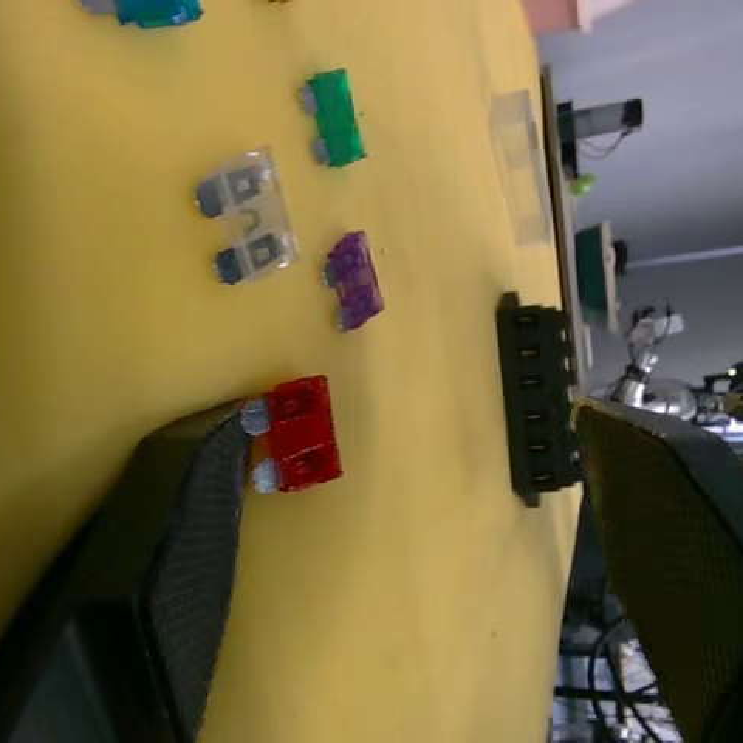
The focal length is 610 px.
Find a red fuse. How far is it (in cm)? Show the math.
Position in the image: (290, 414)
Edge pixels: (281, 384), (301, 489)
Apparent size = √((301 − 281)² + (489 − 384)²) = 107 px
Actual size ≈ 1.7 cm
Depth = focal length × actual size / apparent size = 610 × 1.7 / 107 = 9.7 cm
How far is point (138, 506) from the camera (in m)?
0.063
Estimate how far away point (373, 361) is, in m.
0.143
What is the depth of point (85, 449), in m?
0.065
